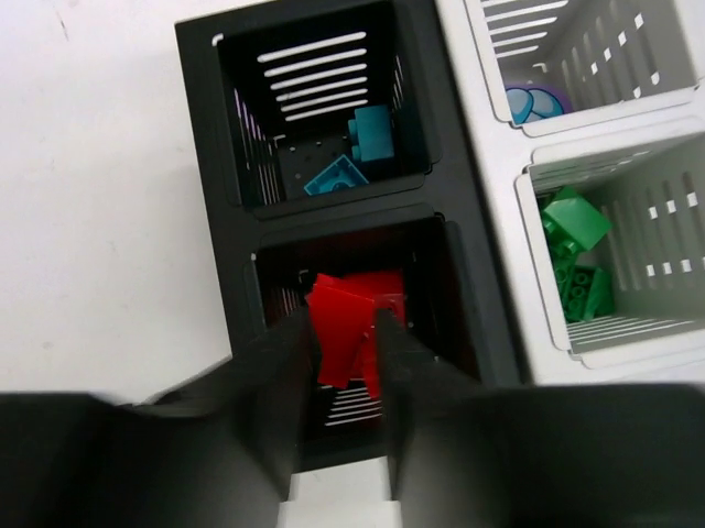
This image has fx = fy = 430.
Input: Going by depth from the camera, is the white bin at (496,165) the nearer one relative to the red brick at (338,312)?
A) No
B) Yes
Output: A
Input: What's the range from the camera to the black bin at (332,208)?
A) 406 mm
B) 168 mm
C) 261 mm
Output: B
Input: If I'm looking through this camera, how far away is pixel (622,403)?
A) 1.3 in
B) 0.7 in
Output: A
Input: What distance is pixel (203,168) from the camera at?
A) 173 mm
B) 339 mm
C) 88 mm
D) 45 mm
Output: A
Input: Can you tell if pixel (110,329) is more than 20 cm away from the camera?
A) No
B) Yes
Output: B
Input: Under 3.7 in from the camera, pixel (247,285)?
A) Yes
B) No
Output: B
